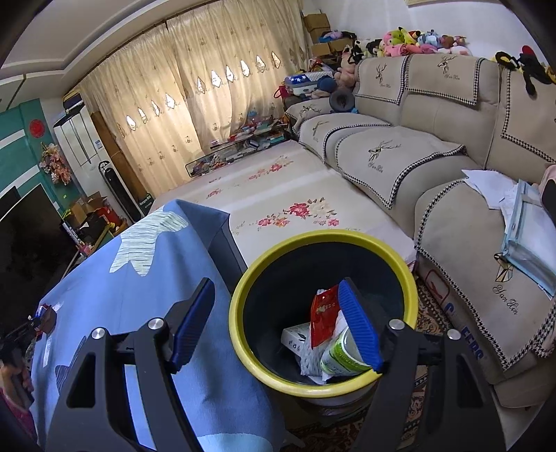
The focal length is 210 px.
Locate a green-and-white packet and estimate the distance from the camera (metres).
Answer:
[341, 354], 0.180 metres

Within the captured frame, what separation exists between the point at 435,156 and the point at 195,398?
1.070m

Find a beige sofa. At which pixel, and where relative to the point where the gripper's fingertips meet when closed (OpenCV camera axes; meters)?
(399, 156), offset (0.538, -0.346, 0.656)

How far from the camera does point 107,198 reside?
1.952 metres

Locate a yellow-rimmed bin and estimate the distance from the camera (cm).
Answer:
(243,333), 24.2 cm

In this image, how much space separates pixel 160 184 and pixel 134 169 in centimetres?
46.2

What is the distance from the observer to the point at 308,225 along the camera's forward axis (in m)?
1.105

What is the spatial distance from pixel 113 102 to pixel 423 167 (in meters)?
3.247

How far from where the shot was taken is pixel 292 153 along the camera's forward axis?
6.436 ft

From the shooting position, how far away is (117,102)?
183.1 centimetres

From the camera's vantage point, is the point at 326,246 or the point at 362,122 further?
the point at 362,122

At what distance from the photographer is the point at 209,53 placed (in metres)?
1.856

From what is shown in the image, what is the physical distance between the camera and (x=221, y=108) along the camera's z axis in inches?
92.68

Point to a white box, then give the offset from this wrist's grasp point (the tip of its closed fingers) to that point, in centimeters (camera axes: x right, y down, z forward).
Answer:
(295, 335), offset (3.3, 14.8, 20.3)

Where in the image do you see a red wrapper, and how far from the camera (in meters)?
(323, 316), 0.288 meters

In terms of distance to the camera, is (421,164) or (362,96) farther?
(362,96)

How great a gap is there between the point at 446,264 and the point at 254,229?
97.8 cm

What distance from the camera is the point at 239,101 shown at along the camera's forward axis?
2336mm

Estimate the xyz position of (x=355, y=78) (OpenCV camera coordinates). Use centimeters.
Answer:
(76.2, -143.2, 158.1)

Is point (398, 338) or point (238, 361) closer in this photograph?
point (398, 338)

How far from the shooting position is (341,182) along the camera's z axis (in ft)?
4.352

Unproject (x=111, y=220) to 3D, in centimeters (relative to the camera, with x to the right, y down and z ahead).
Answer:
(-188.5, -8.4, 191.5)
